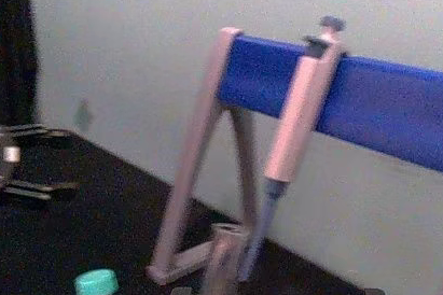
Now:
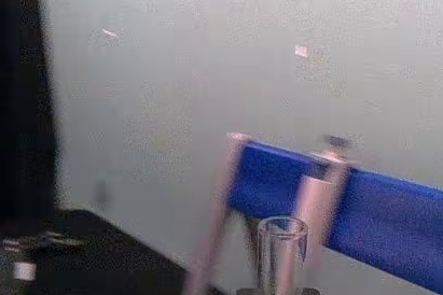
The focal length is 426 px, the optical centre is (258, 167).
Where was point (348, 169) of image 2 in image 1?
[342, 52]
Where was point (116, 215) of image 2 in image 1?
[98, 136]
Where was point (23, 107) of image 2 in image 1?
out of view
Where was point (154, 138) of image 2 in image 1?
[139, 52]
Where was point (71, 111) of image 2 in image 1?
[50, 27]
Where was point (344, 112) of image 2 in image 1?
[337, 15]
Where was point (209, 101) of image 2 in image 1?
[198, 10]
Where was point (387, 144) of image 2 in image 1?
[379, 47]
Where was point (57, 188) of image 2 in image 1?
[36, 112]
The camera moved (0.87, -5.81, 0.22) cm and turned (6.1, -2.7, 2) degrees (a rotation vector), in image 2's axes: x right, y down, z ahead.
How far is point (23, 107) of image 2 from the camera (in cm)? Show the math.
Same point in image 1: out of view, so can't triangulate
Depth by eye ~ 94.4 cm
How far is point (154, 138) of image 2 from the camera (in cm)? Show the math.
Same point in image 1: (139, 52)
Lens distortion: small
With the camera's turn undone = (139, 52) rotated by (-6.1, 2.7, -2) degrees = (160, 104)
Shift in y = 104 - 138 = -34 px
Pixels from centre = 104 - 167 = -63 px
Depth = (focal length * move down - pixels from centre * move ahead) / shift = (426 * (-5.81) - (-63) * 0.22) / (-34) = (-2475.06 - (-13.86)) / (-34) = -2461.2 / (-34) = 72.4 cm
